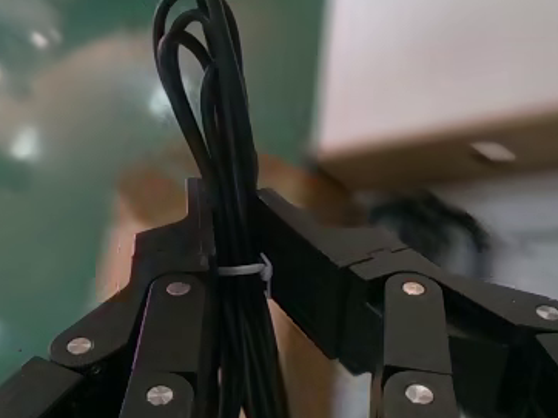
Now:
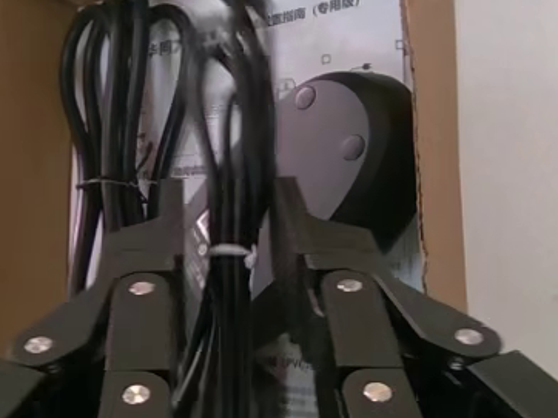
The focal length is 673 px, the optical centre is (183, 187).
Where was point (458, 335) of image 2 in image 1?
on the gripper
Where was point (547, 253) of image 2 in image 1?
out of view
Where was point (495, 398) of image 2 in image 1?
on the gripper
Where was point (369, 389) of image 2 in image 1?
on the gripper
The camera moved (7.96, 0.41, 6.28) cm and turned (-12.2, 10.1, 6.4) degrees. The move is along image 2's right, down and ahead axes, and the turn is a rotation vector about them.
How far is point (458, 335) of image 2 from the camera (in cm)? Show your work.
Match in image 1: it moves with the camera, so can't triangulate
Depth by eye ≈ 10.9 cm
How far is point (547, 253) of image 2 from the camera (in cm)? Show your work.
Match in image 1: out of view, so can't triangulate
Depth by eye ≈ 20.4 cm
